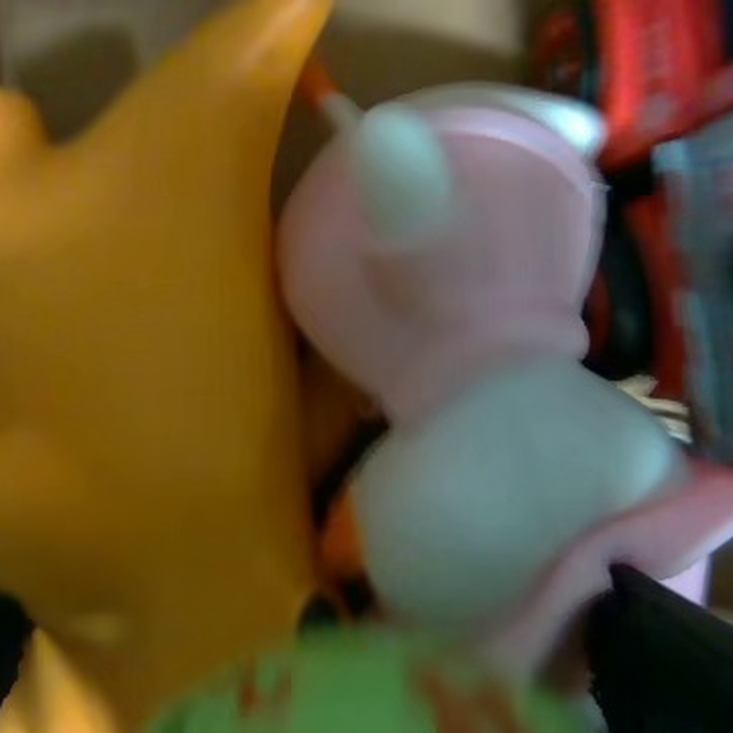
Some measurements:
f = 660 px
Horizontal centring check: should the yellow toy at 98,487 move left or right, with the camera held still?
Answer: right
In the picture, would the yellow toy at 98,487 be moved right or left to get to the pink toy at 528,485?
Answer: right
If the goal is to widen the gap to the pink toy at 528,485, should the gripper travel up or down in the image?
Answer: down
